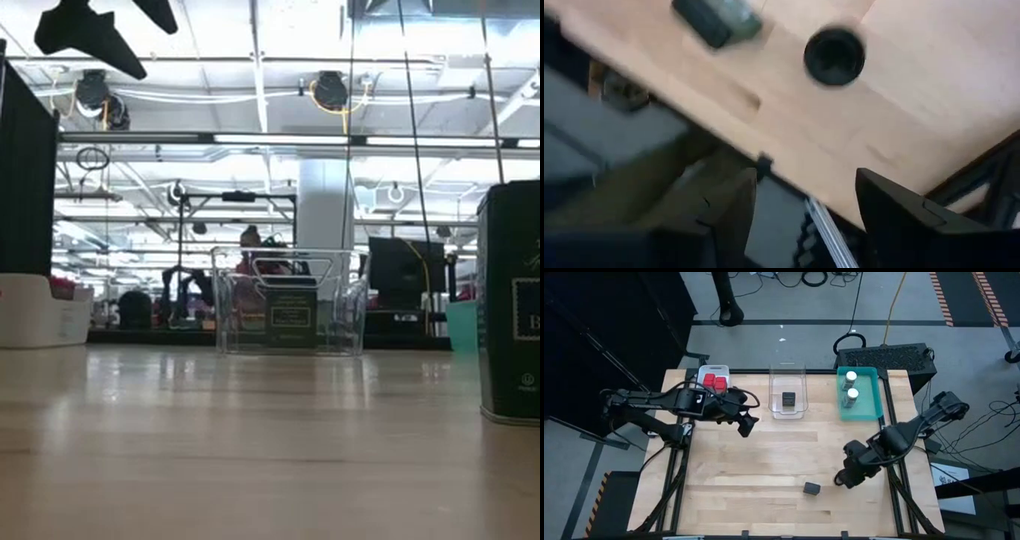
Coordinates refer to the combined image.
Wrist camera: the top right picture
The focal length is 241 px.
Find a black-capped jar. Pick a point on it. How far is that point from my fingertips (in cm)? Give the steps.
Where the fingertips would meet: pixel (806, 176), depth ≈ 10.9 cm
Black-capped jar: pixel (833, 55), depth ≈ 16.8 cm
Ahead = object depth - fingertip depth = 16.8 - 10.9 = 5.9 cm
Right of the fingertips ≈ 2.5 cm
Down from the fingertips ≈ -7.4 cm
Distance = √(ahead² + right² + down²) = √(5.9² + 2.5² + (-7.4)²) = 9.8 cm
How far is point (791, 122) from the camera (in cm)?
32.7
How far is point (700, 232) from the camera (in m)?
0.05
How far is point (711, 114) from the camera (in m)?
0.36
